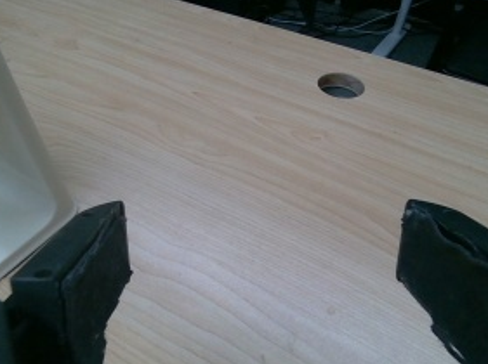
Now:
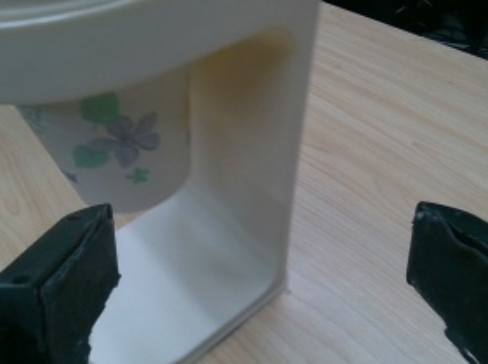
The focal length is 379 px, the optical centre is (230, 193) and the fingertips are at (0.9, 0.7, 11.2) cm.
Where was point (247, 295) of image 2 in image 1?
[33, 225]
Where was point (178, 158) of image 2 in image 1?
out of view
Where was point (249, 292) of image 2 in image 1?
[34, 223]
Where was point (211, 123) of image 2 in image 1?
out of view
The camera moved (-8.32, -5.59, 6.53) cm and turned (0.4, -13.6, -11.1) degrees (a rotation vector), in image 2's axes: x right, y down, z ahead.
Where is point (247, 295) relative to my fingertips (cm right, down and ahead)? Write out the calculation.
Match in image 1: (33, 225)
Lens distortion: small
Corrected for the turn = (33, 225) rotated by (-0.4, 13.6, 11.1) degrees = (134, 198)
Disparity in x = 134 - 247 = -113 px
Pixels from centre = 134 - 230 = -96 px
Depth = (focal length · move right - pixels from centre · move ahead) / disparity = (379 · (-8.32) - (-96) · 6.53) / (-113) = (-3153.28 - (-626.88)) / (-113) = -2526.4 / (-113) = 22.4 cm
Right of the camera = (x - centre x) · depth / focal length = (247 - 230) · 22.4 / 379 = 1.0 cm
Down from the camera = (y - centre y) · depth / focal length = (295 - 193) · 22.4 / 379 = 6.0 cm
From the fingertips = (right, down, depth) - fingertips = (1.0, 6.0, 22.4) - (0.9, 0.7, 11.2) = (0.1, 5.3, 11.2) cm
If I closed now, would that point be between the fingertips? no
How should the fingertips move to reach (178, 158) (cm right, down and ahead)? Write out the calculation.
Match in image 1: out of view, so can't triangulate
Depth ≈ 15.2 cm
Right of the camera = (x - centre x) · depth / focal length = (178 - 230) · 15.2 / 379 = -2.1 cm
Down from the camera = (y - centre y) · depth / focal length = (158 - 193) · 15.2 / 379 = -1.4 cm
From the fingertips = (right, down, depth) - fingertips = (-2.1, -1.4, 15.2) - (0.9, 0.7, 11.2) = (-3.0, -2.1, 4.0) cm
If I closed now, would that point be between the fingertips? no
